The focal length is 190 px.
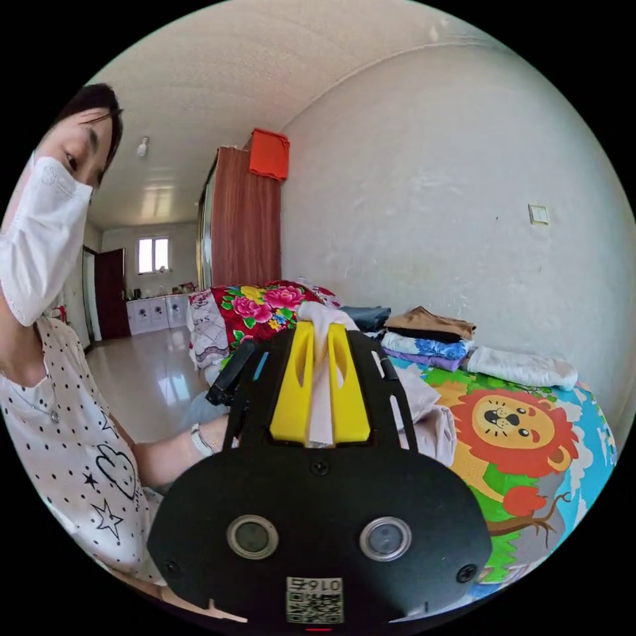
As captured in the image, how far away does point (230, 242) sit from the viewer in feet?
4.910

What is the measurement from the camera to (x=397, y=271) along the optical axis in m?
1.175

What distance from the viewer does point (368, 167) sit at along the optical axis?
1106 mm

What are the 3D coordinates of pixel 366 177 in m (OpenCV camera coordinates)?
(0.347, -1.126, 1.144)

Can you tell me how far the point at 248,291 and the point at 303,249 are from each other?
0.788 meters

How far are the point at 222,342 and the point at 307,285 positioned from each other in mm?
850

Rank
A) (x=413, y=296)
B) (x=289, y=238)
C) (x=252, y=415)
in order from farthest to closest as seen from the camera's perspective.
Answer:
(x=289, y=238) > (x=413, y=296) > (x=252, y=415)

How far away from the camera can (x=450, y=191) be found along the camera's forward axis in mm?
795

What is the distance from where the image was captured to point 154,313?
8.239ft

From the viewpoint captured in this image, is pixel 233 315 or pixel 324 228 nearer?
pixel 233 315

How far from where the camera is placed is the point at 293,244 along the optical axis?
71.55 inches

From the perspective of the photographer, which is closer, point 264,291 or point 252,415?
point 252,415

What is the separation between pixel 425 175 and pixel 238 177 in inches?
64.90

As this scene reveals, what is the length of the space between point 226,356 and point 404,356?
0.865 metres

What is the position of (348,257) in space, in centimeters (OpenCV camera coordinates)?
(21.7, -53.7, 141.2)

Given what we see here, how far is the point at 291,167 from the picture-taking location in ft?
5.375

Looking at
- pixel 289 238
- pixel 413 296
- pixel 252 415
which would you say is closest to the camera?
pixel 252 415

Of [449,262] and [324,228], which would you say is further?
[324,228]

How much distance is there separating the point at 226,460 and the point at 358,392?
0.055m

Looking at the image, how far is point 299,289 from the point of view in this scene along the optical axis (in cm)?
139.3

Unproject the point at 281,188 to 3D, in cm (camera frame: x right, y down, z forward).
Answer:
(-46.7, -158.8, 180.4)

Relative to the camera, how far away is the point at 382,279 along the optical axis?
4.139 ft

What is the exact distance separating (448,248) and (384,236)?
1.478 feet
